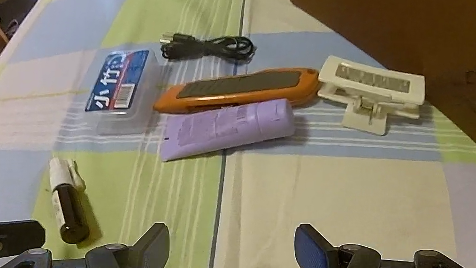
To reach the blue label located at (x=114, y=90), the purple tube located at (x=234, y=126) would have to move horizontally in the image, toward the left.
Relative to the orange utility knife located at (x=296, y=85), the cloth located at (x=403, y=192) is on the right in the image.
Considering only the image's vertical axis, the way the blue label located at (x=114, y=90) lies from the cloth located at (x=403, y=192) is up.
The cloth located at (x=403, y=192) is the target; the vertical direction the purple tube located at (x=234, y=126) needs to travel in the image is down.
For the cloth located at (x=403, y=192) versus the orange utility knife located at (x=296, y=85) in the camera frame, the vertical direction is down.
